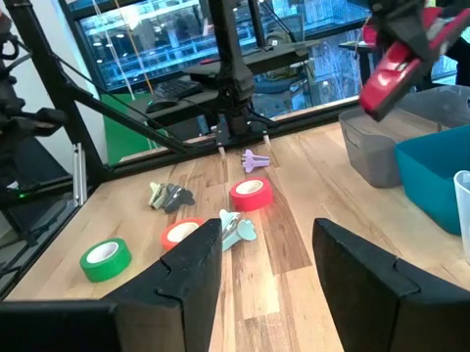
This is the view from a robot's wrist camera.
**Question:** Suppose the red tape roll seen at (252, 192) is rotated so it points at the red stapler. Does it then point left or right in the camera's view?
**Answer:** right

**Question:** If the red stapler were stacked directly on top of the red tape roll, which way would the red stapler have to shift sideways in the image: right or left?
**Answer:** left

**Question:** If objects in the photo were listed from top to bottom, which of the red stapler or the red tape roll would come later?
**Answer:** the red tape roll

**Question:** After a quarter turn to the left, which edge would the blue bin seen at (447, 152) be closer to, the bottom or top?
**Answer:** top

